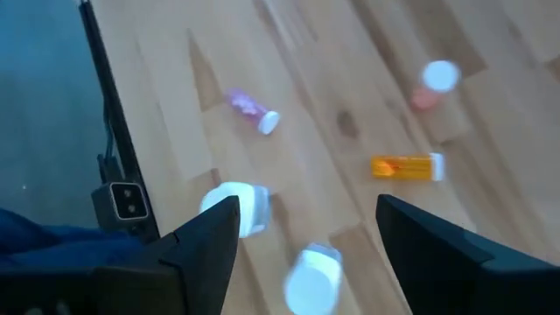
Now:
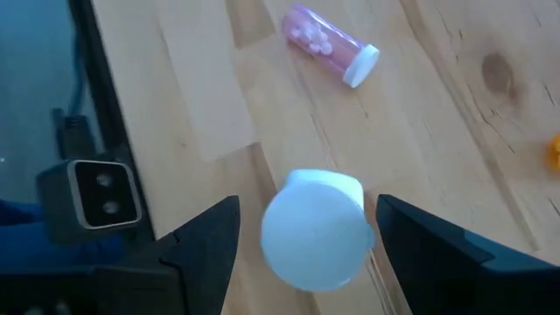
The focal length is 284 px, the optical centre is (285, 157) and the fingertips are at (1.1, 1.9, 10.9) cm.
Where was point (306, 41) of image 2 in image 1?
[241, 107]
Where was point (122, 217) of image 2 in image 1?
[138, 214]
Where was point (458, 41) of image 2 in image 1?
[324, 105]
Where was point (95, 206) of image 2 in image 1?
[124, 208]
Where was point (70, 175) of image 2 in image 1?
[110, 191]
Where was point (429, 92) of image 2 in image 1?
[309, 135]
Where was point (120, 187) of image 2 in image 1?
[135, 197]
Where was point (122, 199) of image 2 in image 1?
[137, 204]
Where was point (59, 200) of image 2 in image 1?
[105, 205]
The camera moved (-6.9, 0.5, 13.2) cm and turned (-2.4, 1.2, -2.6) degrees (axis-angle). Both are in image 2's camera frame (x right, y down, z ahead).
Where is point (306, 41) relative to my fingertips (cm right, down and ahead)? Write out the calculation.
In image 1: (241, 107)
Lens distortion: small
Without the rotation = (241, 107) rotated by (2.4, -1.2, 2.6) degrees = (237, 92)
Disparity in x = 237 - 306 = -69 px
Pixels from centre = 237 - 285 = -48 px
Depth = (focal length * move right - pixels from centre * move ahead) / disparity = (284 * (-6.9) - (-48) * 13.2) / (-69) = (-1959.6 - (-633.6)) / (-69) = -1326 / (-69) = 19.2 cm
Right of the camera = (x - centre x) * depth / focal length = (306 - 285) * 19.2 / 284 = 1.4 cm
Down from the camera = (y - centre y) * depth / focal length = (41 - 157) * 19.2 / 284 = -7.8 cm
From the fingertips = (right, down, depth) - fingertips = (1.4, -7.8, 19.2) - (1.1, 1.9, 10.9) = (0.3, -9.7, 8.3) cm
Would closing now pinch that exact spot? no
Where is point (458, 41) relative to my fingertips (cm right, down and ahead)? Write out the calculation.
In image 1: (324, 105)
Lens distortion: small
Without the rotation = (324, 105) rotated by (2.4, -1.2, 2.6) degrees = (321, 94)
Disparity in x = 321 - 458 = -137 px
Pixels from centre = 321 - 285 = 36 px
Depth = (focal length * move right - pixels from centre * move ahead) / disparity = (284 * (-6.9) - 36 * 13.2) / (-137) = (-1959.6 - 475.2) / (-137) = -2434.8 / (-137) = 17.8 cm
Right of the camera = (x - centre x) * depth / focal length = (458 - 285) * 17.8 / 284 = 10.8 cm
Down from the camera = (y - centre y) * depth / focal length = (41 - 157) * 17.8 / 284 = -7.3 cm
From the fingertips = (right, down, depth) - fingertips = (10.8, -7.3, 17.8) - (1.1, 1.9, 10.9) = (9.7, -9.2, 6.9) cm
Would closing now pinch that exact spot? no
